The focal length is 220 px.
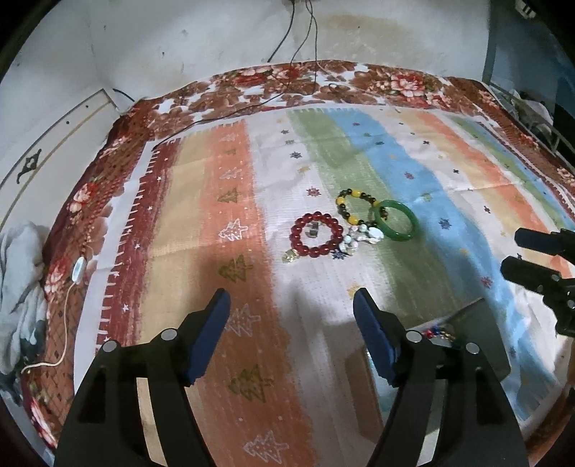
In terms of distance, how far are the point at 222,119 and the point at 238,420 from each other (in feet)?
2.21

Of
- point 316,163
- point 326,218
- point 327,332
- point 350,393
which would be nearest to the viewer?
point 350,393

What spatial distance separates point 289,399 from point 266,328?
7.9cm

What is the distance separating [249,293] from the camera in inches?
9.60

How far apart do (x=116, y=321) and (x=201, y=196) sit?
9.74 inches

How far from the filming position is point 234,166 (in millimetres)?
401

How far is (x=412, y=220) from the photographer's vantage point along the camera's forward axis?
0.30 m

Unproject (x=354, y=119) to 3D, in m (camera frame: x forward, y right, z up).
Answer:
(0.520, 0.173, 0.319)

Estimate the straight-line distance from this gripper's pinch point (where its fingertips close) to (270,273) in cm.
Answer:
13.1

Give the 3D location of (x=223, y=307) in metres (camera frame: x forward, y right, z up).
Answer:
(0.106, -0.035, -0.036)

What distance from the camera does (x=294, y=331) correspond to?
0.697 feet

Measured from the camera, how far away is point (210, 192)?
0.36 m

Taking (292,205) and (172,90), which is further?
(172,90)

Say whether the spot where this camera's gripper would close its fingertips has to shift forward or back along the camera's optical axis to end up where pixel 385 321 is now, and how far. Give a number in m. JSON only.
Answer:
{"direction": "back", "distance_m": 0.047}

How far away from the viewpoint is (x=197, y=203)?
1.138 ft

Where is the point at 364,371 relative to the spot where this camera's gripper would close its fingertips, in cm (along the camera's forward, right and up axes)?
(1.2, 5.7, -7.1)

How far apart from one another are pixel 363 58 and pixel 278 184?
36.65 inches

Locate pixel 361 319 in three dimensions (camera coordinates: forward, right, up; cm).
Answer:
(10.2, 3.5, -4.1)

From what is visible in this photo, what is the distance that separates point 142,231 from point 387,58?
3.983 feet

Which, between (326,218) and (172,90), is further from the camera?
(172,90)

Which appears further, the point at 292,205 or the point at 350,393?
the point at 292,205

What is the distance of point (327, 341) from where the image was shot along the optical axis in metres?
0.20

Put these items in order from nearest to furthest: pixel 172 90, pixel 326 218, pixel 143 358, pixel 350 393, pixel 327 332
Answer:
pixel 143 358 < pixel 350 393 < pixel 327 332 < pixel 326 218 < pixel 172 90

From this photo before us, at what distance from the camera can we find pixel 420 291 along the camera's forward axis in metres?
0.23

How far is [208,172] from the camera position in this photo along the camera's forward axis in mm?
398

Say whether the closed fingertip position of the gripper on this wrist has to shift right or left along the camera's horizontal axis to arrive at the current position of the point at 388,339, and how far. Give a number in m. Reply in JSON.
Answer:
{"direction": "right", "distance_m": 0.038}

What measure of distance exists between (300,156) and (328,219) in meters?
0.17
